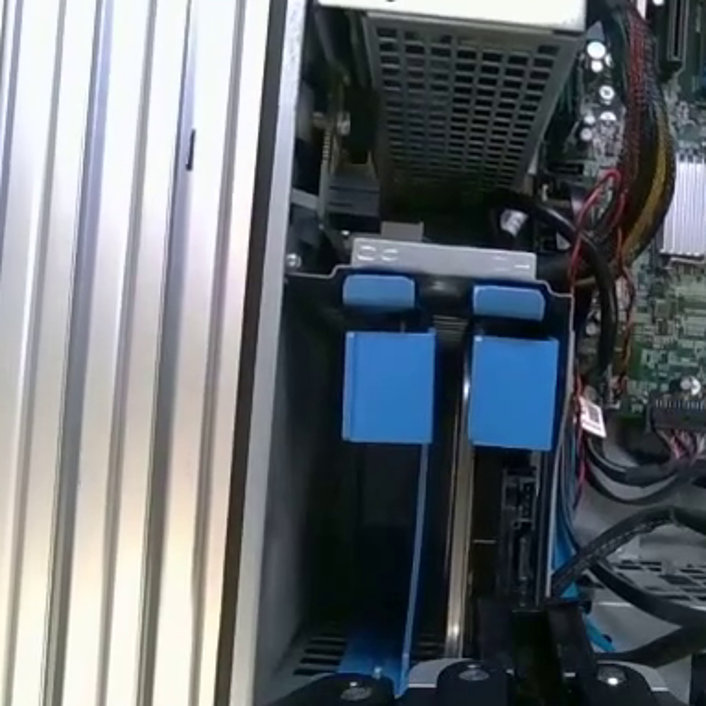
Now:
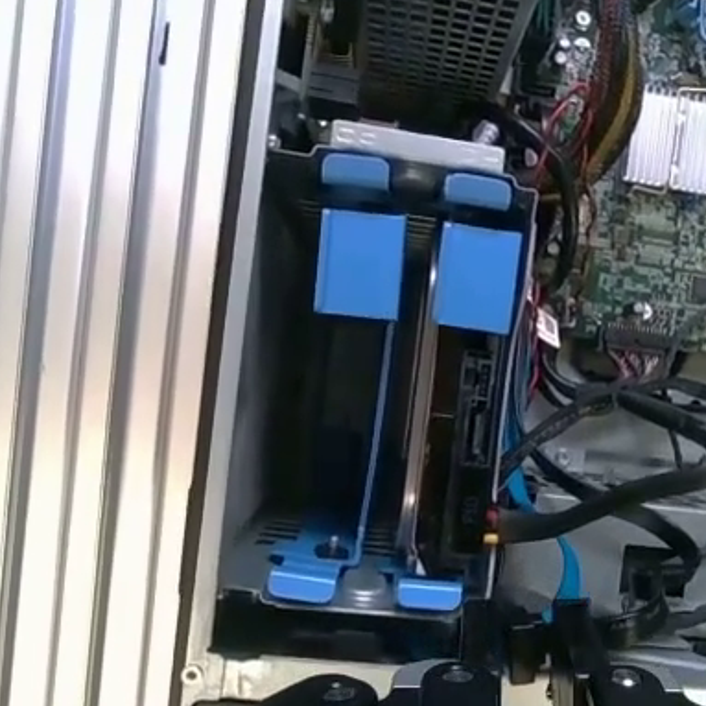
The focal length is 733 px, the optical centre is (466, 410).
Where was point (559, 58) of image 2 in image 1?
[585, 134]
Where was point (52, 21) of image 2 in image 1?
[82, 140]
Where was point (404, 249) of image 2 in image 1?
[434, 367]
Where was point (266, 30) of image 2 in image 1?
[278, 156]
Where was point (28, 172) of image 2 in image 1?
[61, 287]
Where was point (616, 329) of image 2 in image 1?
[664, 408]
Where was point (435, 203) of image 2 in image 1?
[466, 311]
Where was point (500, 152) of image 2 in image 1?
[530, 252]
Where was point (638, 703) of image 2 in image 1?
on the gripper
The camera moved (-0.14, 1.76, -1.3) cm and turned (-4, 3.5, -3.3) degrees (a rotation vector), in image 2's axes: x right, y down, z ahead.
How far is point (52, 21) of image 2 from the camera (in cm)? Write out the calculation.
Match in image 1: (82, 140)
Lens distortion: too large to triangulate
Estimated depth ~ 31.1 cm
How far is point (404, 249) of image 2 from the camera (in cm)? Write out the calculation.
Match in image 1: (434, 367)
Lens distortion: small
Without the rotation = (434, 367) rotated by (4, -3.5, 3.3) degrees = (393, 312)
Disparity in y = 312 - 249 = 63 px
Pixels from centre = 312 - 410 = -98 px
Depth = (focal length * move down - pixels from centre * move ahead) / disparity = (733 * 1.76 - (-98) * (-1.3)) / 63 = (1290.08 - 127.4) / 63 = 1162.68 / 63 = 18.5 cm
